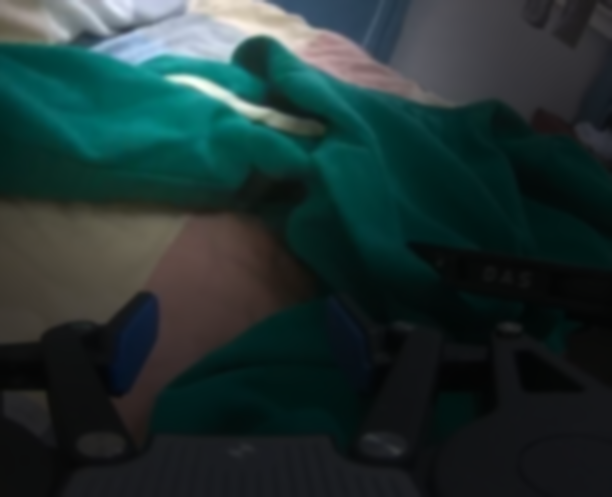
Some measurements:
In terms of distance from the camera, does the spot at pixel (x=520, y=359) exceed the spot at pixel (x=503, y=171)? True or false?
false
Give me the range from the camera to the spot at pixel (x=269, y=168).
approx. 29.8 centimetres
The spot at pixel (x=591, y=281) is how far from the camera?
approx. 18.7 centimetres
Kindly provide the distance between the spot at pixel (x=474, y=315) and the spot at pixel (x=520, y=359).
approx. 15.8 centimetres
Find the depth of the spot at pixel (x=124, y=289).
approx. 26.5 centimetres
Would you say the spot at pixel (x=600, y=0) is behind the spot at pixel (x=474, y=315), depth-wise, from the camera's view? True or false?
true
